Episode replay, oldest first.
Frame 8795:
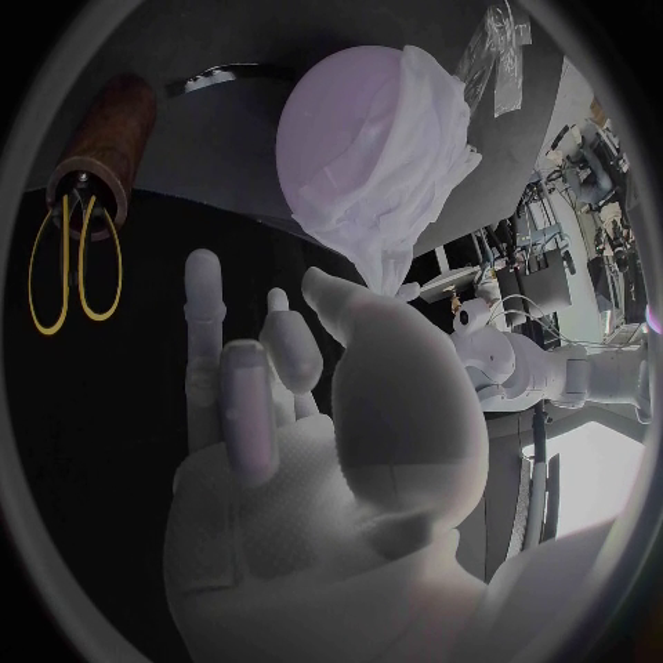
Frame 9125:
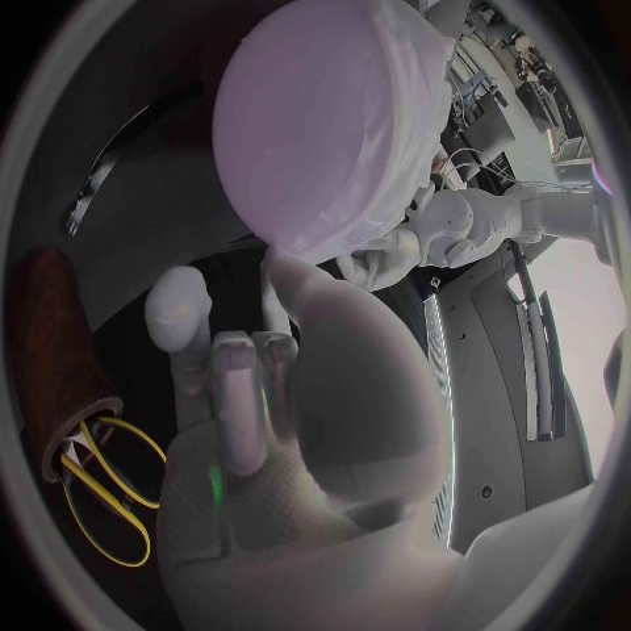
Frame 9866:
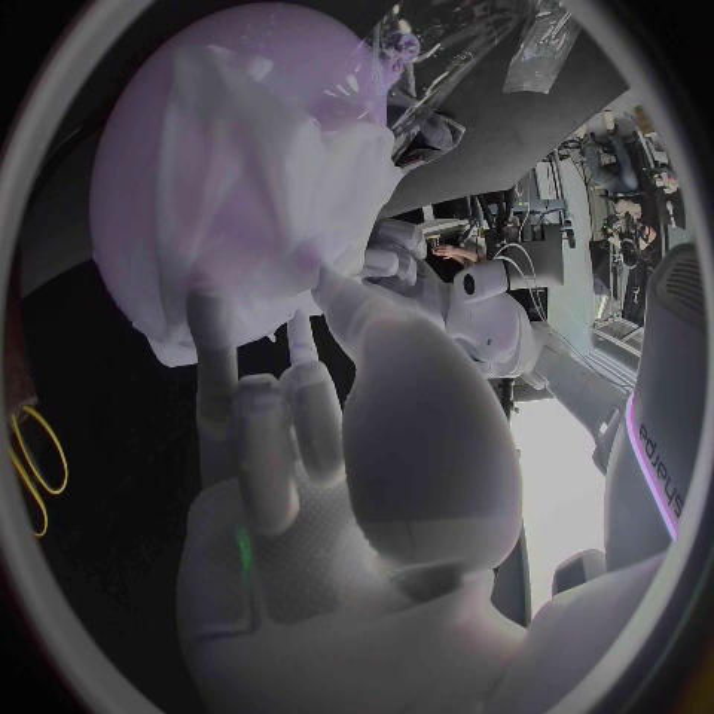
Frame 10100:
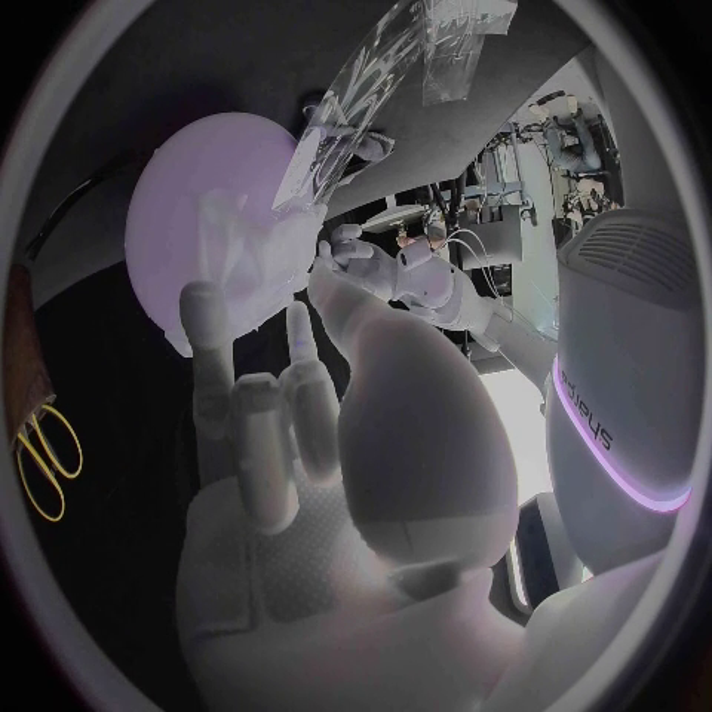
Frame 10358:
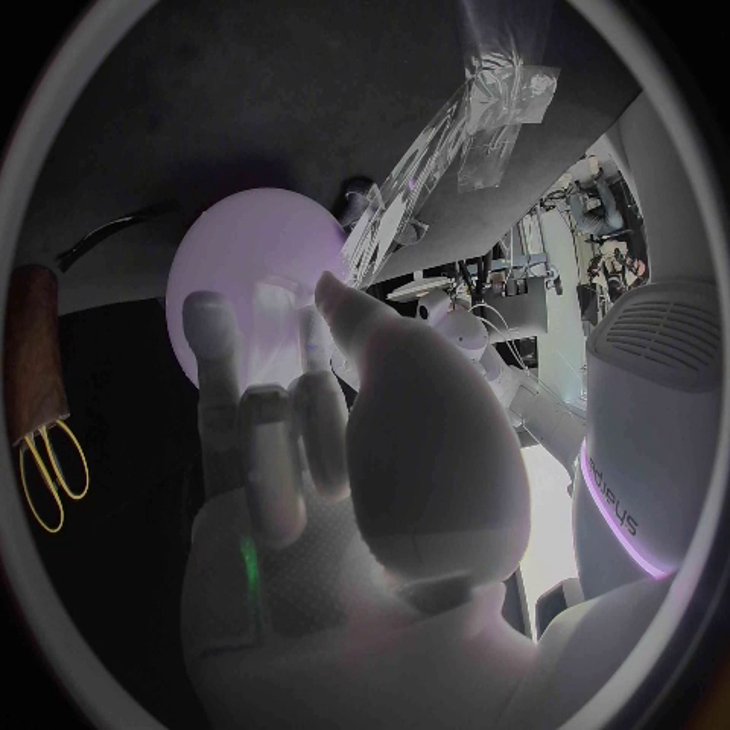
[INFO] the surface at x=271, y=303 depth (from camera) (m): 0.119
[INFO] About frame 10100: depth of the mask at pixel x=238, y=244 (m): 0.109
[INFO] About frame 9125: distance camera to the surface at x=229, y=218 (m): 0.246
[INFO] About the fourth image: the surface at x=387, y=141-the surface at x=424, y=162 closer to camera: surface at x=387, y=141
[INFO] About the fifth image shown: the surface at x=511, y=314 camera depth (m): 1.107
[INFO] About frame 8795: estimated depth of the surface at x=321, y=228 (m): 0.144
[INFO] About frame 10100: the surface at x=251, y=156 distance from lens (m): 0.091
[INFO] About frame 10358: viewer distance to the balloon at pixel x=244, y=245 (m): 0.109
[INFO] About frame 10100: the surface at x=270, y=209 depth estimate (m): 0.114
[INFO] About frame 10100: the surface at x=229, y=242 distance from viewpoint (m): 0.105
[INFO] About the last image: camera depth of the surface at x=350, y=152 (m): 0.140
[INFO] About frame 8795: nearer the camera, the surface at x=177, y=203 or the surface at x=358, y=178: surface at x=358, y=178
